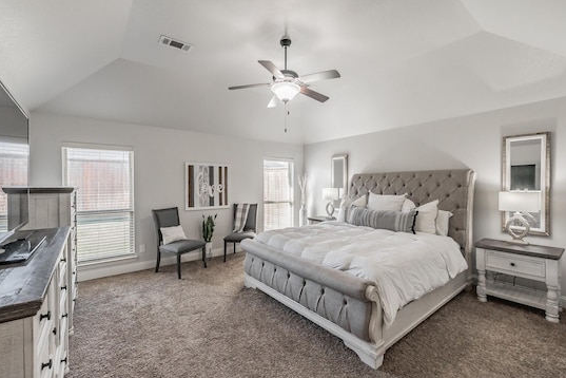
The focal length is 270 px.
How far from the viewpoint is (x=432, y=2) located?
232cm

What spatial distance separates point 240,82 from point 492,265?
4.17 metres

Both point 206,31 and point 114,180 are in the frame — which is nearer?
point 206,31

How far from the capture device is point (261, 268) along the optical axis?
3.29 meters

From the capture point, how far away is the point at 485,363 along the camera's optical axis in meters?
2.13

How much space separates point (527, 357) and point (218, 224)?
4.66 metres

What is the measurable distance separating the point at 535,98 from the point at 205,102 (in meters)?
4.58

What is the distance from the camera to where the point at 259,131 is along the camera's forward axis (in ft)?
18.5

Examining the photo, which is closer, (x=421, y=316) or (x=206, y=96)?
(x=421, y=316)

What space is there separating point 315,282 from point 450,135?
3.18m

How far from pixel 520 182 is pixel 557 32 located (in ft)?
5.94

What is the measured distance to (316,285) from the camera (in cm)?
253

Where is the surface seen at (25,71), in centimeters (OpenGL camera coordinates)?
(-229, 104, -237)

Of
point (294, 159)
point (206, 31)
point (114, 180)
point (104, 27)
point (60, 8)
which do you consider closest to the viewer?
point (60, 8)

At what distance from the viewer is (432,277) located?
106 inches

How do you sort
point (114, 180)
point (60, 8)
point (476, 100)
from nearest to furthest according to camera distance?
1. point (60, 8)
2. point (476, 100)
3. point (114, 180)

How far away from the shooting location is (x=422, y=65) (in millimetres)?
3489

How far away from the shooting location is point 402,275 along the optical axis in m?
2.38

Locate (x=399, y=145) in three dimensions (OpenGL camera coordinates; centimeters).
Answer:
(204, 76, -466)

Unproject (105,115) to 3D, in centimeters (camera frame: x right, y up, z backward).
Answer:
(-270, 111, -405)

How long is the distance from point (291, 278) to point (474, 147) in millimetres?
3211

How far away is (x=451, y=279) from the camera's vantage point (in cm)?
314
